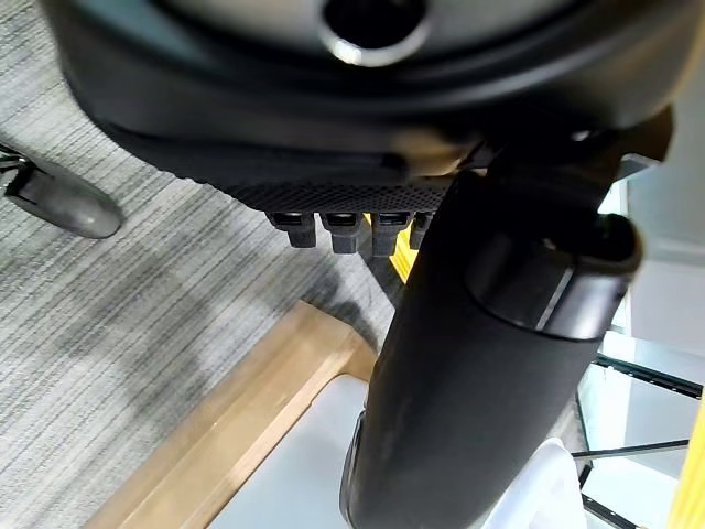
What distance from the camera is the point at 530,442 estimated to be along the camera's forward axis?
0.241 feet

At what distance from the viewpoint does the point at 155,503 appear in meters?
0.459

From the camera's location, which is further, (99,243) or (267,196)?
(99,243)

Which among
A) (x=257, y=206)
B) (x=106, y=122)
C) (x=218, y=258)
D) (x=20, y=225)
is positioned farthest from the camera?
(x=218, y=258)

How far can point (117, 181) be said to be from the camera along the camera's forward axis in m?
0.446

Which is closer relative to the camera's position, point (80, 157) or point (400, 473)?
point (400, 473)

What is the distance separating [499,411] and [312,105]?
2.50 inches

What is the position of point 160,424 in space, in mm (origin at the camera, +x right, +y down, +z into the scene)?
(-327, 225, 538)

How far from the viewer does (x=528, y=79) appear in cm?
4.3

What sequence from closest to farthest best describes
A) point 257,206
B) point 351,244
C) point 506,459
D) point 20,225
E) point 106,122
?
1. point 106,122
2. point 506,459
3. point 257,206
4. point 351,244
5. point 20,225

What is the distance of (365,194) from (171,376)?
56.9 cm

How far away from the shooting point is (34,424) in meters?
0.454

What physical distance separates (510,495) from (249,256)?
1.566ft

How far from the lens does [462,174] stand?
0.060 metres

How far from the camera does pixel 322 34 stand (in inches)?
1.61

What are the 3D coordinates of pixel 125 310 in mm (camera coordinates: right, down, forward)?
(-346, 39, 485)

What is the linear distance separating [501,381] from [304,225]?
0.129 metres

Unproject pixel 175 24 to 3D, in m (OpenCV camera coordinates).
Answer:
(-0.023, -0.031, 0.040)

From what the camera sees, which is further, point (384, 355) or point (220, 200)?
point (220, 200)

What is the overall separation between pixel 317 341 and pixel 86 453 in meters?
0.370

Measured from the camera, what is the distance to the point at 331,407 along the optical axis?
46.3 centimetres

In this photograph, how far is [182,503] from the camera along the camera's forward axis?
0.440m

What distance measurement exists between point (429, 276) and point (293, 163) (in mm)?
32
